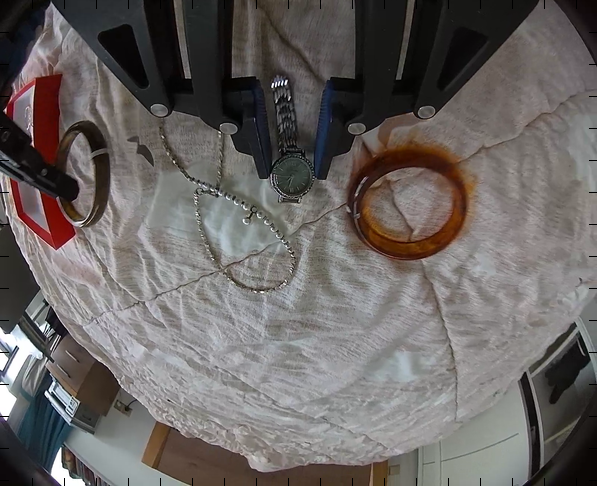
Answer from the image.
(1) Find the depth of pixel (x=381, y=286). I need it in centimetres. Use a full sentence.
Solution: Pixel (x=381, y=286) has a depth from the camera of 15.9 centimetres.
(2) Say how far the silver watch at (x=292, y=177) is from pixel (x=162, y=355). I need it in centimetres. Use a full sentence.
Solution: The distance separating the silver watch at (x=292, y=177) and pixel (x=162, y=355) is roughly 37.1 centimetres.
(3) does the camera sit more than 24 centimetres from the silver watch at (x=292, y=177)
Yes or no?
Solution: No.
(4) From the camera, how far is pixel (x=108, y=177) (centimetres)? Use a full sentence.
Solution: From the viewpoint of this photo, pixel (x=108, y=177) is 10.2 centimetres away.
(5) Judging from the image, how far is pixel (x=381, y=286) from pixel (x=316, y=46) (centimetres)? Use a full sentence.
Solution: Measured in 3D, the distance from pixel (x=381, y=286) to pixel (x=316, y=46) is 16.1 centimetres.
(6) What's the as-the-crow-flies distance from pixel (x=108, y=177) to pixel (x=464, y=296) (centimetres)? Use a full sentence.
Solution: The distance separating pixel (x=108, y=177) and pixel (x=464, y=296) is roughly 28.0 centimetres.
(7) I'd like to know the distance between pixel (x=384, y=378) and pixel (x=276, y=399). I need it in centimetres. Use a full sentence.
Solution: Pixel (x=384, y=378) and pixel (x=276, y=399) sit about 18.5 centimetres from each other.
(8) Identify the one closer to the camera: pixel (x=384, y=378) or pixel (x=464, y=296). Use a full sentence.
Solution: Of pixel (x=384, y=378) and pixel (x=464, y=296), the camera is closer to pixel (x=464, y=296).
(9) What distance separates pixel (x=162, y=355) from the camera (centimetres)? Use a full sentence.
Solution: Along the camera's viewing axis, pixel (x=162, y=355) is 30.0 centimetres out.
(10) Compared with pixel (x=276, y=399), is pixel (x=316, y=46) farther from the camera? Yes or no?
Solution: No.
